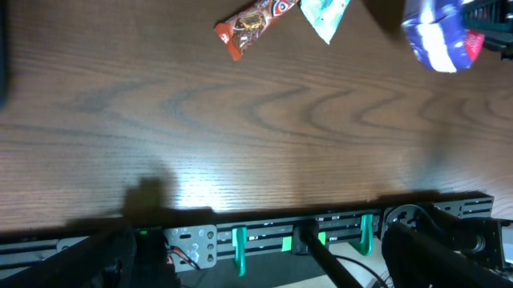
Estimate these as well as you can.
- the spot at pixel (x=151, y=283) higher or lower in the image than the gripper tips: lower
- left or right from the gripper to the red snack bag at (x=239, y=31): left
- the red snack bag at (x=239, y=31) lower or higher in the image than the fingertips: higher
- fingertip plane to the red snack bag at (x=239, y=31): 0.310 meters
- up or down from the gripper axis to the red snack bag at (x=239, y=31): up
